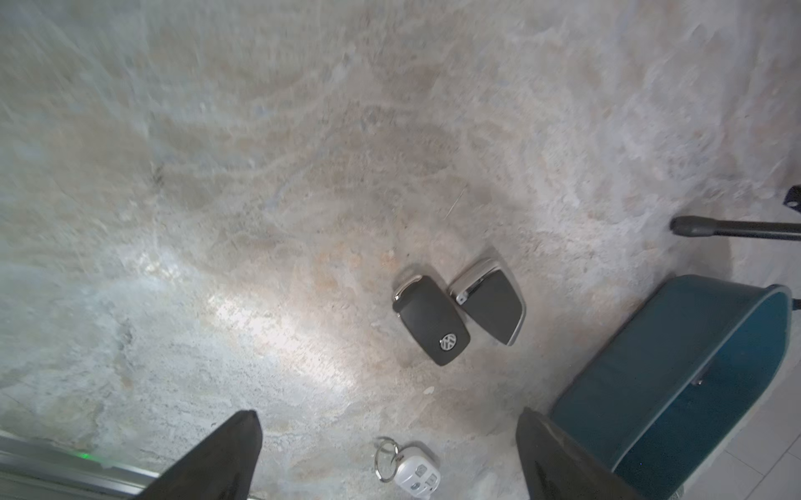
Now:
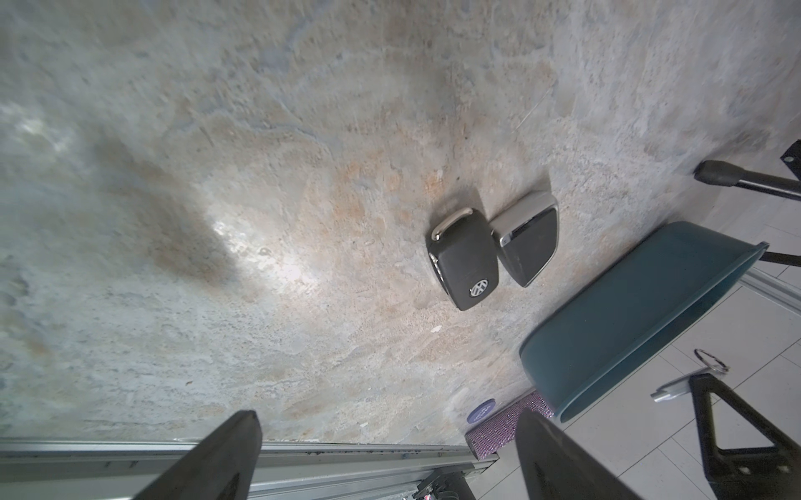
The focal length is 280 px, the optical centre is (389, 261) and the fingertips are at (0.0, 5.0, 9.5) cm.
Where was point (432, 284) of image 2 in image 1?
[411, 342]
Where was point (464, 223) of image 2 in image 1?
[416, 286]
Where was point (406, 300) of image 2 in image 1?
[390, 358]
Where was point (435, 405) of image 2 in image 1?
[459, 493]
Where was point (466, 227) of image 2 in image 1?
[417, 288]
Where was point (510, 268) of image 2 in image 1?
[484, 326]
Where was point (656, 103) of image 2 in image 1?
[577, 182]
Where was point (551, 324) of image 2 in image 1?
[574, 391]
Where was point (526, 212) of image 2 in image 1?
[475, 274]
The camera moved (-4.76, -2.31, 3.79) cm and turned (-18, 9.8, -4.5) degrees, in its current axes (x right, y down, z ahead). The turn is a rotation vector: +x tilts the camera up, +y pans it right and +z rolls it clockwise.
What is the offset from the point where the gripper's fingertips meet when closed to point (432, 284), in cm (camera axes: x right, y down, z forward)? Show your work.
Match in image 1: (411, 342)
Lens distortion: small
With the camera's turn undone = (411, 342) rotated by (18, -9.8, 4.5) degrees = (360, 251)
Parallax in x = 360 - 432 = -72 px
Pixels from centre = 360 - 389 = -29 px
Depth = (focal length · move right - pixels from centre · move ahead) / parallax = (280 · (-4.76) - (-29) · 3.79) / (-72) = (-1332.8 - (-109.91)) / (-72) = -1222.89 / (-72) = 17.0 cm
Right of the camera = (x - centre x) · depth / focal length = (432 - 389) · 17.0 / 280 = 2.6 cm
Down from the camera = (y - centre y) · depth / focal length = (284 - 261) · 17.0 / 280 = 1.4 cm
From the fingertips = (right, down, depth) - fingertips = (2.6, 1.4, 17.0) - (0.0, 5.0, 9.5) = (2.6, -3.6, 7.5) cm
Would closing now pinch that exact spot? no
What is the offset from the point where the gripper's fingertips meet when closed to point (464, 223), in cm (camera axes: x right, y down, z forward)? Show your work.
Match in image 1: (416, 286)
Lens distortion: small
With the camera's turn undone = (416, 286) rotated by (18, -9.8, 4.5) degrees = (369, 197)
Parallax in x = 369 - 464 = -95 px
Pixels from centre = 369 - 389 = -20 px
Depth = (focal length · move right - pixels from centre · move ahead) / parallax = (280 · (-4.76) - (-20) · 3.79) / (-95) = (-1332.8 - (-75.8)) / (-95) = -1257 / (-95) = 13.2 cm
Right of the camera = (x - centre x) · depth / focal length = (464 - 389) · 13.2 / 280 = 3.5 cm
Down from the camera = (y - centre y) · depth / focal length = (223 - 261) · 13.2 / 280 = -1.8 cm
From the fingertips = (right, down, depth) - fingertips = (3.5, -1.8, 13.2) - (0.0, 5.0, 9.5) = (3.5, -6.8, 3.7) cm
Would closing now pinch that exact spot? no
